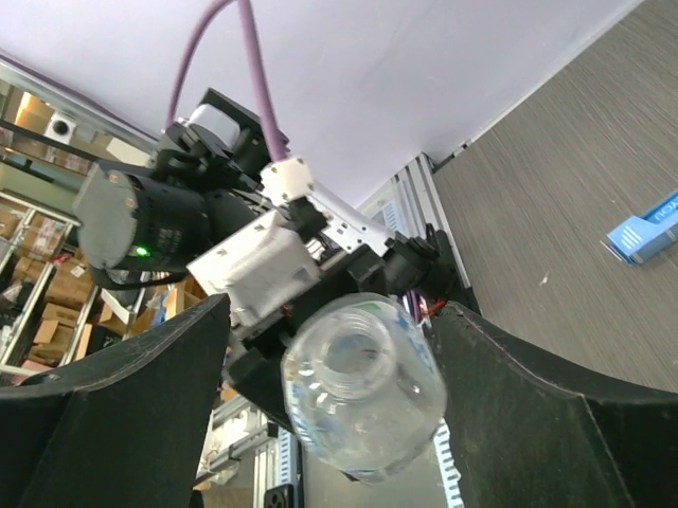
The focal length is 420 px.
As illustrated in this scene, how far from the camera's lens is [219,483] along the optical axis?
0.937 metres

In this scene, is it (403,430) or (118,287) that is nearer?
(403,430)

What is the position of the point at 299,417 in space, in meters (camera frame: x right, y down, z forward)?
(-0.017, 0.067, 0.169)

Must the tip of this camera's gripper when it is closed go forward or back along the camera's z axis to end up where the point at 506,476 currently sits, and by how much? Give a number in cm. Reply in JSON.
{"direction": "back", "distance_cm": 6.6}

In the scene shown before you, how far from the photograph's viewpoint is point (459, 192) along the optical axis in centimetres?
72.8

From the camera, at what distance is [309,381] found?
0.163 m

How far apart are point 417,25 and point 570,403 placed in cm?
72.4

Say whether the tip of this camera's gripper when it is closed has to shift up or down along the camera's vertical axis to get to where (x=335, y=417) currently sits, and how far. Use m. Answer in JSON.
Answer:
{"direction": "down", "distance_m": 0.045}

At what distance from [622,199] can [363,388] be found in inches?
19.72

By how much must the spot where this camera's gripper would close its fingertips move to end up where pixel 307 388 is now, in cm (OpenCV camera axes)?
(-1.0, 3.5, 1.4)

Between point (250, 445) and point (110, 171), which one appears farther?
point (250, 445)

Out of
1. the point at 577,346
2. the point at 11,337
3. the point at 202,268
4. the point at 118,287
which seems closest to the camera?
the point at 202,268

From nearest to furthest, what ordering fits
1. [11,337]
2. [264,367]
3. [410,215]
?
[264,367] < [410,215] < [11,337]

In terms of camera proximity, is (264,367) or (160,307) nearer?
(264,367)

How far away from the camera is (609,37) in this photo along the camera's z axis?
61.0 centimetres

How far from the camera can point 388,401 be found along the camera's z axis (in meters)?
0.155

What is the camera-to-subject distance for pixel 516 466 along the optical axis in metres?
0.079

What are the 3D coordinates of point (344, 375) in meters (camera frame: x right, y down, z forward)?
(0.002, 0.046, 0.158)

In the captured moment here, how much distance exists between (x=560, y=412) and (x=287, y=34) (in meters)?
0.717

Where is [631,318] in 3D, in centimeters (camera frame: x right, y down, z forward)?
(31.7, 7.0, 44.7)

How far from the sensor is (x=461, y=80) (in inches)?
29.07

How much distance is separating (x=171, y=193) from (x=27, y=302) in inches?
146.84

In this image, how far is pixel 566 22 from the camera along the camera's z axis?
2.203 ft

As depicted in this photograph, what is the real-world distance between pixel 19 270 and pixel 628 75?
4.000 meters

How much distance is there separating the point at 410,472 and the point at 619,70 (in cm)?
63.7

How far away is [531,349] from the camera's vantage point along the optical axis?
0.311ft

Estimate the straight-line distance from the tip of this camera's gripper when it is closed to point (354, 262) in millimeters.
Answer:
89
